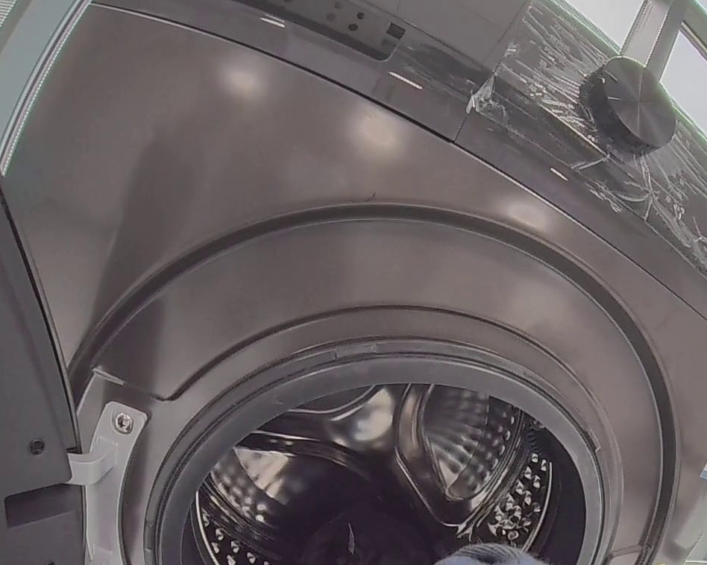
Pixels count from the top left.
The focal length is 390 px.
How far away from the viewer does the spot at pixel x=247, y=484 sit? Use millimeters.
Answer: approx. 491 millimeters
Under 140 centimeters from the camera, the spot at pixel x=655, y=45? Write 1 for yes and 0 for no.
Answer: 1
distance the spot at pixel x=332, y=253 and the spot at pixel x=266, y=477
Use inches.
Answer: approx. 16 inches
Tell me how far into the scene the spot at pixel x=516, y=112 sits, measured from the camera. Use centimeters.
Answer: approx. 18 centimeters
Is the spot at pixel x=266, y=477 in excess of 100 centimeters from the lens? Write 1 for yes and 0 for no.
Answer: 0
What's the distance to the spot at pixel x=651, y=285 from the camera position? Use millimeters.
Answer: approx. 196 millimeters
